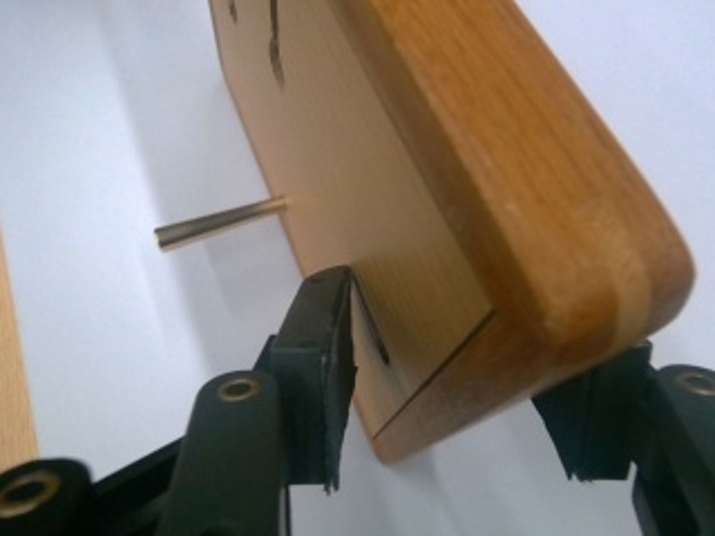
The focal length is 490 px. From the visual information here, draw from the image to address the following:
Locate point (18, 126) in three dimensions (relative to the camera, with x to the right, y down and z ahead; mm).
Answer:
(-136, -58, 206)

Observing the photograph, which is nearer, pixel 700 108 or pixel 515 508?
pixel 515 508

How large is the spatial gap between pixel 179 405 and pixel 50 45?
0.172 m

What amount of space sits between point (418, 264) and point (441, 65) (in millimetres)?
26

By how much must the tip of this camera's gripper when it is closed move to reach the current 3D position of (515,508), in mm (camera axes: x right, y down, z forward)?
(31, 68, 35)

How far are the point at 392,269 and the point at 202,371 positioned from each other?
0.110m

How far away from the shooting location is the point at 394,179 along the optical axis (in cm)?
6.7

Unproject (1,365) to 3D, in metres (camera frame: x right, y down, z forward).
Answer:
(-0.118, 0.032, 0.171)

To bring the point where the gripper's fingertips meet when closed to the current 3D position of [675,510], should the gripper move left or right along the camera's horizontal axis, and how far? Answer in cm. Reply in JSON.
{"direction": "right", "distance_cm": 2.6}

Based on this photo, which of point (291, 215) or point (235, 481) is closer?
point (235, 481)

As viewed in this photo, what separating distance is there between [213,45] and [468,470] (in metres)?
0.202

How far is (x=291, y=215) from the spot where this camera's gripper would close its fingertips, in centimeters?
7.1

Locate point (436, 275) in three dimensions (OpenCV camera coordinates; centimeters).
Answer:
(1.1, 0.1, 6.4)

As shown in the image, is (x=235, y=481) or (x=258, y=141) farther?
(x=258, y=141)

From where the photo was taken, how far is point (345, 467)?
15.3cm

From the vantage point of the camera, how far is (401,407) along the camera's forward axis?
0.098 m

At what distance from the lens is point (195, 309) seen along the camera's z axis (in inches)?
6.86

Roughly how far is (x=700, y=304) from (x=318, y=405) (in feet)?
0.530

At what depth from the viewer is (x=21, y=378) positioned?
0.169 m

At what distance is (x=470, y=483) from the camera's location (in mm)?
149

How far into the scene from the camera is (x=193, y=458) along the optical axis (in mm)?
57

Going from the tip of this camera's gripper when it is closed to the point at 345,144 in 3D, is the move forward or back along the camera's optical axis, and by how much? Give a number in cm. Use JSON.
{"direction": "back", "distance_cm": 3.0}

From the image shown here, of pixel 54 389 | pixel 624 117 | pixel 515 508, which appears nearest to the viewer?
pixel 515 508

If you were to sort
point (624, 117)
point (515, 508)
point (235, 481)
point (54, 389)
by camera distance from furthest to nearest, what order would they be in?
1. point (624, 117)
2. point (54, 389)
3. point (515, 508)
4. point (235, 481)

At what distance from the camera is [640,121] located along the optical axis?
19.8 centimetres

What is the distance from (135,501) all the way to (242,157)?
0.153 metres

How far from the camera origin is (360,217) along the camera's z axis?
85mm
